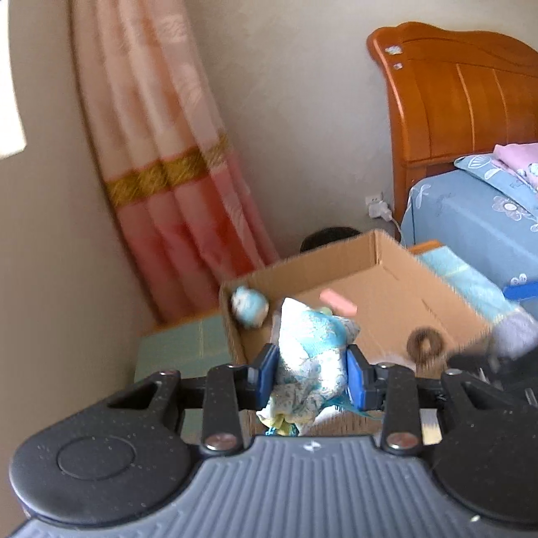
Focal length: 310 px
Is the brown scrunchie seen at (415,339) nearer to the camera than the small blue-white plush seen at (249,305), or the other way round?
The brown scrunchie
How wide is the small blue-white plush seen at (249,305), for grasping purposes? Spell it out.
Fifty-one millimetres
